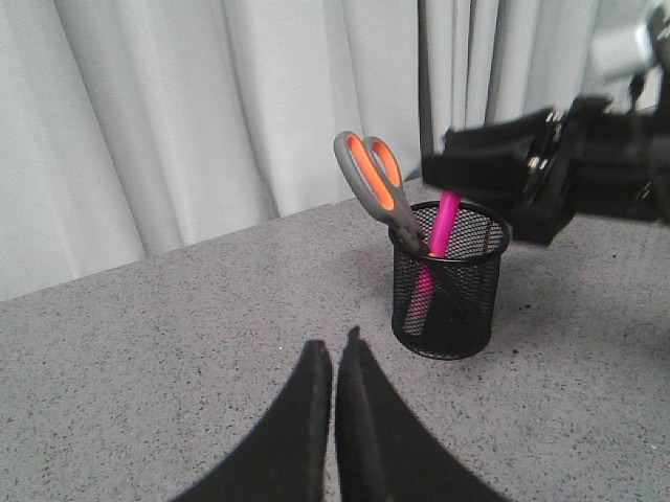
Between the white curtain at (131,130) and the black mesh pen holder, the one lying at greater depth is the white curtain.
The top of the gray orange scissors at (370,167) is 160 millimeters above the tabletop.
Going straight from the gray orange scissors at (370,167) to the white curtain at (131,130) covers 258 millimeters.
